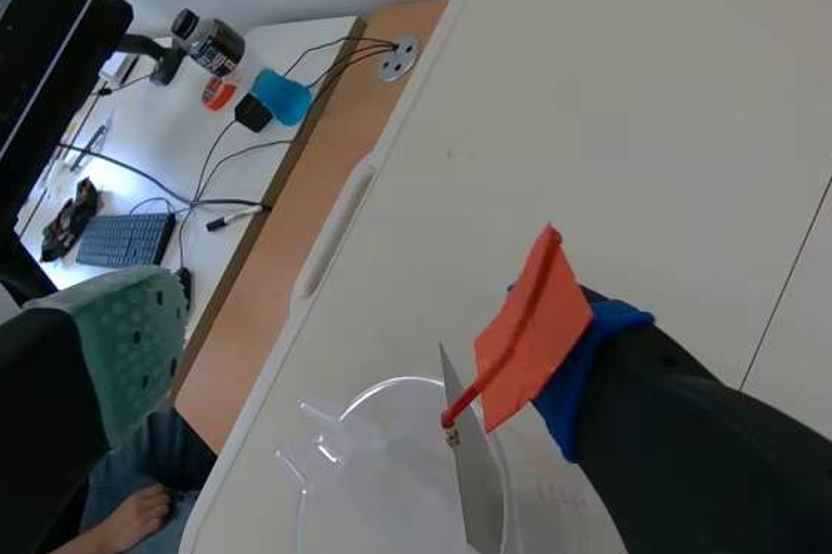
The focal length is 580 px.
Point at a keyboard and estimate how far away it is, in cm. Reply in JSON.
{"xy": [115, 241], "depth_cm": 119.8}
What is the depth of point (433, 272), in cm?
34.5
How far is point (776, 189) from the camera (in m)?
0.242
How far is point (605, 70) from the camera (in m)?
0.320
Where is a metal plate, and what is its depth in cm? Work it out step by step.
Location: (395, 63)
Edges: (379, 78), (415, 38)
Span in pixels = sqrt((415 - 379)^2 + (78 - 38)^2) = 54 px
True span ≈ 7.5 cm
Distance = focal length * true span / span in pixels = 580 * 7.5 / 54 = 80.6 cm
